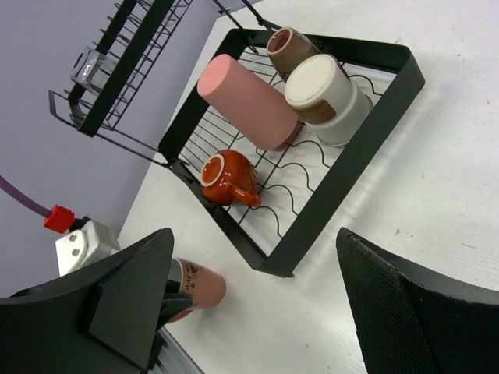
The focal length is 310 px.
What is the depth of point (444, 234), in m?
0.289
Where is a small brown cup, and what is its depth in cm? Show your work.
Location: (288, 47)
Endpoints: (272, 63), (305, 36)
Size in the image = sqrt((305 - 272)^2 + (63 - 36)^2) = 43 px
Actual size ≈ 5.1 cm
Distance from the camera = focal length * actual size / size in the image = 310 * 5.1 / 43 = 36.8 cm
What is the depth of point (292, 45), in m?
0.376
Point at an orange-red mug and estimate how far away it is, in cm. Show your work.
Location: (228, 179)
Endpoints: (200, 178), (256, 178)
Size in the image = 256 - 200 = 56 px
Actual size ≈ 8.1 cm
Distance from the camera = focal length * actual size / size in the image = 310 * 8.1 / 56 = 44.8 cm
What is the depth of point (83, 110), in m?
0.486
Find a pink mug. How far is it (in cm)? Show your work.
Location: (257, 109)
Endpoints: (208, 65), (290, 140)
Size in the image = sqrt((290 - 208)^2 + (140 - 65)^2) = 111 px
Actual size ≈ 14.8 cm
Distance from the camera = focal length * actual size / size in the image = 310 * 14.8 / 111 = 41.3 cm
